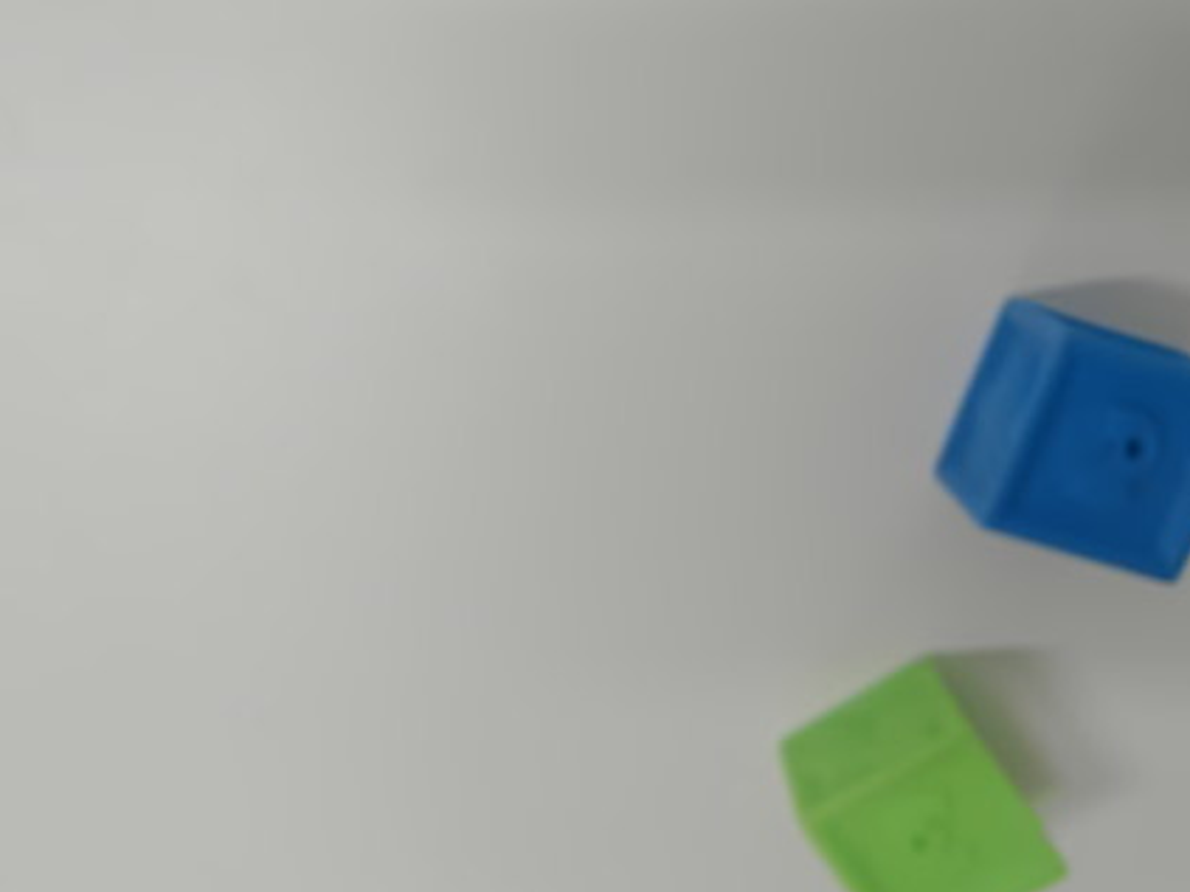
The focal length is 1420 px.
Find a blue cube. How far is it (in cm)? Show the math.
Pixel: (1098, 434)
Edges: (1054, 546), (1137, 337)
Span in pixels = √((1137 - 1054)² + (546 - 337)²) = 225 px
True span ≈ 5.6 cm
Distance from the camera = focal length × true span / span in pixels = 1420 × 5.6 / 225 = 35.3 cm
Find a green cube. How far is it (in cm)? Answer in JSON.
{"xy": [921, 808], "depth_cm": 39.9}
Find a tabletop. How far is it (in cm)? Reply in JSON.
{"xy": [254, 415], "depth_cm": 42.1}
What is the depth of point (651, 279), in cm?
40.5
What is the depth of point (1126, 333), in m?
0.404
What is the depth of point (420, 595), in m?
0.436
